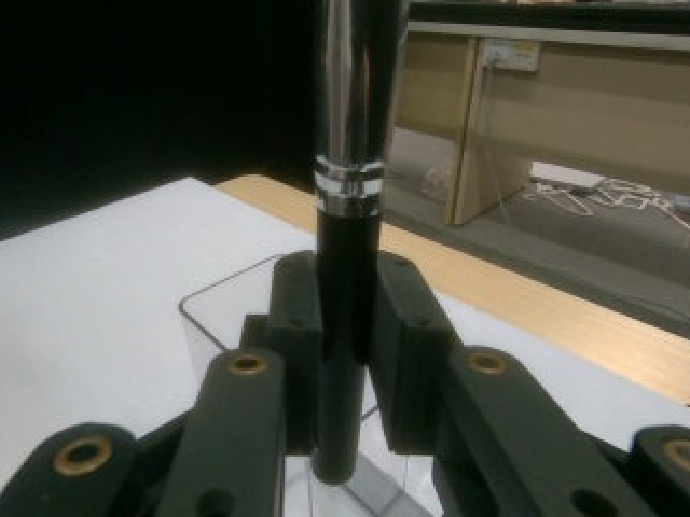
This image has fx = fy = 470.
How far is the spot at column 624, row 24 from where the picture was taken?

124.1 centimeters

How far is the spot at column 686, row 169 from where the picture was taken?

137.4 centimeters

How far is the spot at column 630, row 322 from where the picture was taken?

38.6 centimeters

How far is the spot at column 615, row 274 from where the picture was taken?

166.9 centimeters

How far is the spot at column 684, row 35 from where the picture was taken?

120.1 centimeters

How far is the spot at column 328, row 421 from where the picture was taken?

9.4 centimeters

